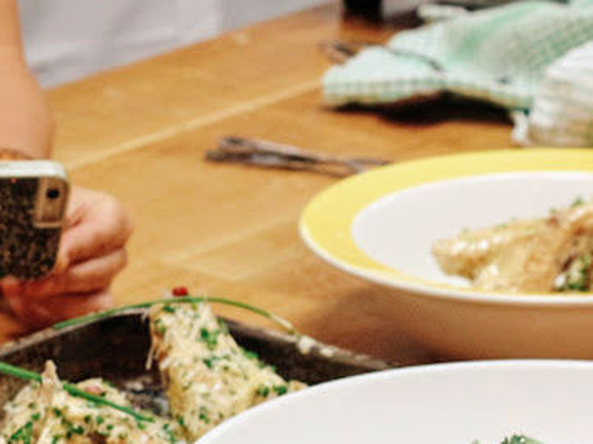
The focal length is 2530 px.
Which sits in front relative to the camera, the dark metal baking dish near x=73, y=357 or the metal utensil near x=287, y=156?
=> the dark metal baking dish
